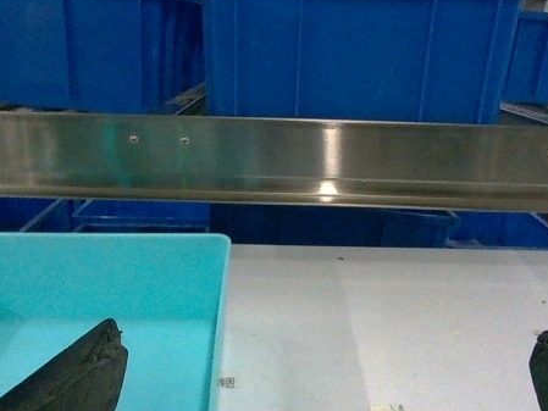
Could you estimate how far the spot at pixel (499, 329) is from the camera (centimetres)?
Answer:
50.4 centimetres
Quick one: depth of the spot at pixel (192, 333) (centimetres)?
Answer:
48.3 centimetres
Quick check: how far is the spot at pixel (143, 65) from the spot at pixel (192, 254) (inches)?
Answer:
12.7 inches
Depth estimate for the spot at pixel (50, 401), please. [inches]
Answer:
2.9 inches
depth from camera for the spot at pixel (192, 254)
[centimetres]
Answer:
46.4 centimetres
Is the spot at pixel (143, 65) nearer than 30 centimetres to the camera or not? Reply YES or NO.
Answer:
NO
